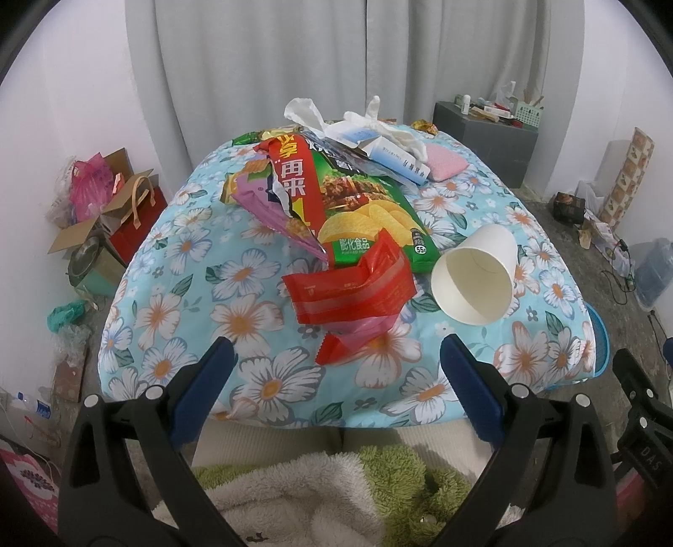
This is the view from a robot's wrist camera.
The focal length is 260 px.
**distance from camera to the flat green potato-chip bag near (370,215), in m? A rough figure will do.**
0.23 metres.

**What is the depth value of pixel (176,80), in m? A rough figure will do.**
0.75 metres.

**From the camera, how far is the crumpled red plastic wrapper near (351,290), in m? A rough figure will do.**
0.19 metres.

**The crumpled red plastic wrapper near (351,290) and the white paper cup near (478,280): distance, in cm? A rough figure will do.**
12 centimetres.

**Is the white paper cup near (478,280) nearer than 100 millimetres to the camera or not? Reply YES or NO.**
NO.

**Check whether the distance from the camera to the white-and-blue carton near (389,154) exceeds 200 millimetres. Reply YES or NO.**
YES.

